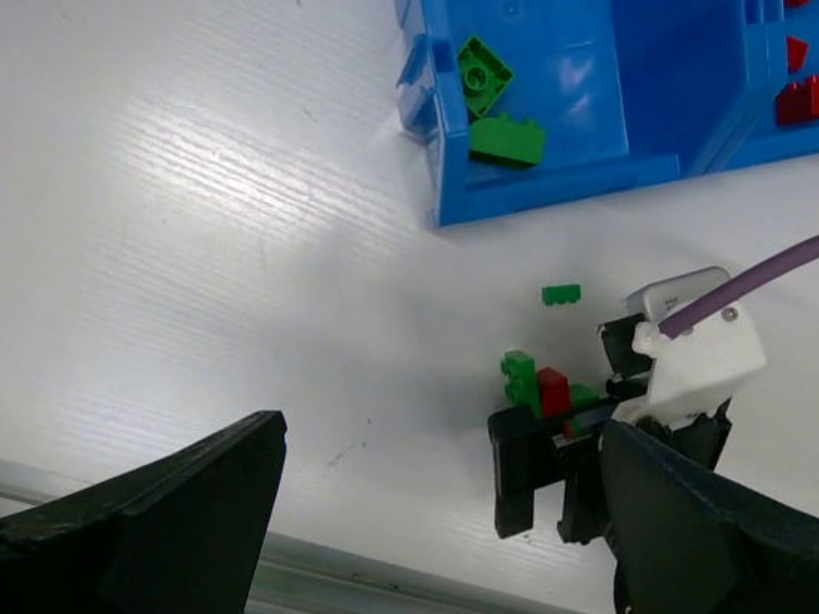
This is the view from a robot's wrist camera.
Query: In the horizontal range covered by the green brick near (508, 142) and the red lego near (815, 97), is the red lego near (815, 97) at the right or left end?
Result: Right
Query: From the viewpoint of someone facing the lens, which side is the red lego near (815, 97) on when compared to the green brick near (508, 142), right or left?
Result: Left
Query: Measured horizontally, which side edge of the photo is a longer distance from the blue bin near (647, 93): left or right?
Result: Left
